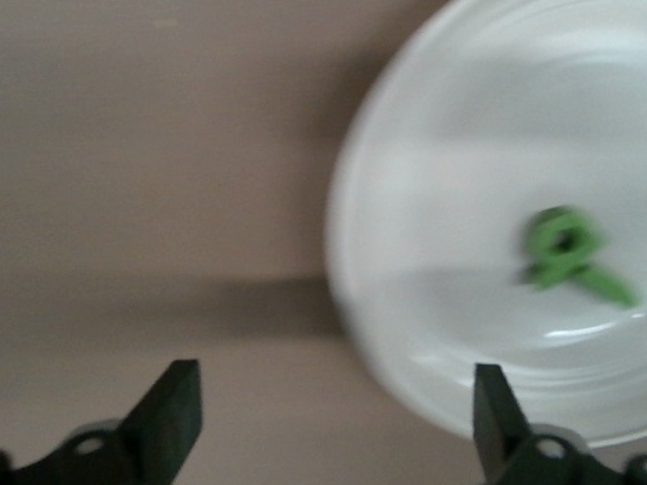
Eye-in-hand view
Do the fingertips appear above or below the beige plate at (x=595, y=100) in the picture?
Below
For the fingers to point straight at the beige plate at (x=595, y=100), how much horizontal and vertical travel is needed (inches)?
Right: 3.6 inches and up: 3.4 inches
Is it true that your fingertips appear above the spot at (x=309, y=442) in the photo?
Yes
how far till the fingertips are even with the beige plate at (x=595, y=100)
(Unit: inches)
Approx. 1.6 inches
